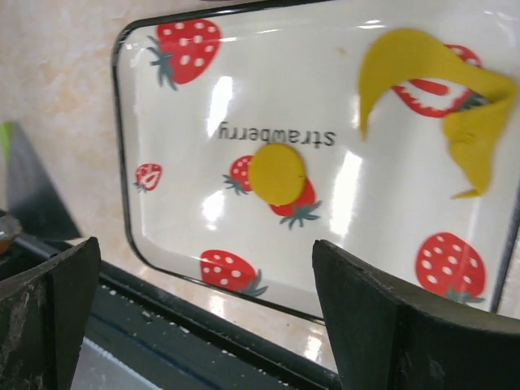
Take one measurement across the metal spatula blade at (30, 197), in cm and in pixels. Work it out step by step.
Real size: about 17.4 cm
Opposite edges: (1, 143), (54, 240)
Size in the image = sqrt((54 - 1)^2 + (240 - 143)^2) = 111 px
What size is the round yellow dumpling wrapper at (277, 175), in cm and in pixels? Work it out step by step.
Real size: about 5.5 cm
Opposite edges: (277, 144), (277, 205)
Size in the image = 205 - 144 = 61 px
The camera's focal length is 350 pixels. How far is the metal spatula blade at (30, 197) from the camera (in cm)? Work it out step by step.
Depth = focal length * real size / size in the image = 350 * 17.4 / 111 = 54.9 cm
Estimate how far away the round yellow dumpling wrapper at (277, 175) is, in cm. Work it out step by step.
Depth = focal length * real size / size in the image = 350 * 5.5 / 61 = 31.6 cm
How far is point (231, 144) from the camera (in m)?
0.330
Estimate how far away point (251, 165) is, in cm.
32.2
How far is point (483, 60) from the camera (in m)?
0.220
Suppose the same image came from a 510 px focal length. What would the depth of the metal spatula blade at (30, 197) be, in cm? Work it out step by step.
Depth = focal length * real size / size in the image = 510 * 17.4 / 111 = 79.9 cm
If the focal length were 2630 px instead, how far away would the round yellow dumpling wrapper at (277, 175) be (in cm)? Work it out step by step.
Depth = focal length * real size / size in the image = 2630 * 5.5 / 61 = 237.1 cm
